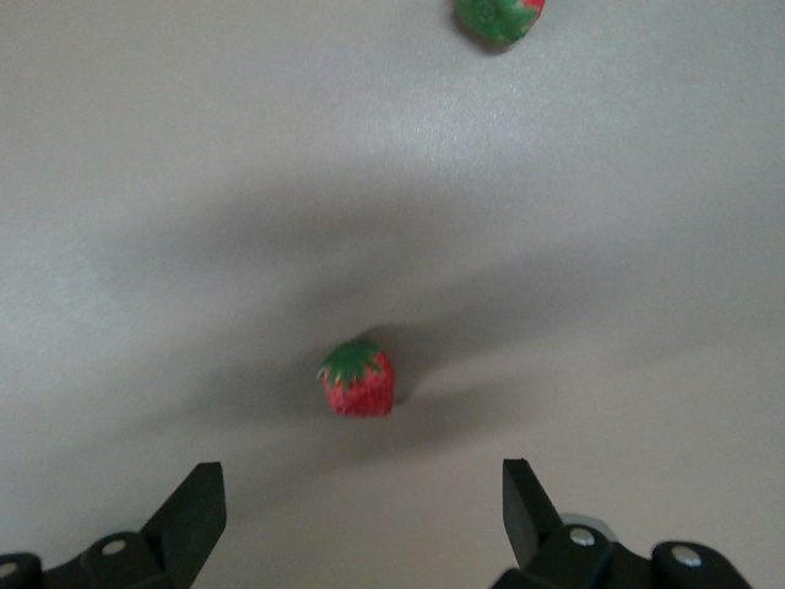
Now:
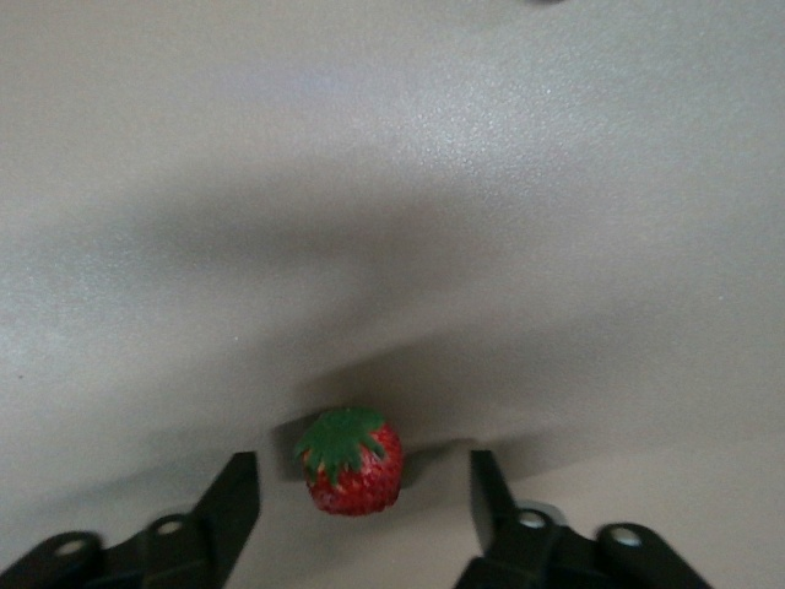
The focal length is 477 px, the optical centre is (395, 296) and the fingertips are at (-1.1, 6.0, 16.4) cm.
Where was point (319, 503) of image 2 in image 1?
[335, 405]
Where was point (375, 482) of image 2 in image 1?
[375, 390]
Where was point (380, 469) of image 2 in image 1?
[378, 381]
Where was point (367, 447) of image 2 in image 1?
[369, 371]
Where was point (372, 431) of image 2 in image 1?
[372, 356]
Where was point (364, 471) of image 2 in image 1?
[367, 386]
